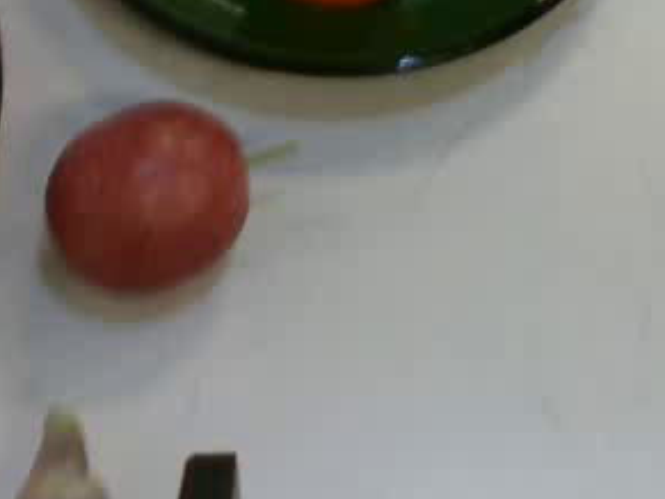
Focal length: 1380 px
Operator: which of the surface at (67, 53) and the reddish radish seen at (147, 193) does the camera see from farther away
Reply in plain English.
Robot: Given the surface at (67, 53) and the reddish radish seen at (147, 193), the farther one from the lens is the surface at (67, 53).
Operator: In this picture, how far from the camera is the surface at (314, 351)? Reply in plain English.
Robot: The distance between the lens and the surface at (314, 351) is 46.1cm.
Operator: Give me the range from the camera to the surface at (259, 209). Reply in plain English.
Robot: Along the camera's viewing axis, the surface at (259, 209) is 47.9cm out.
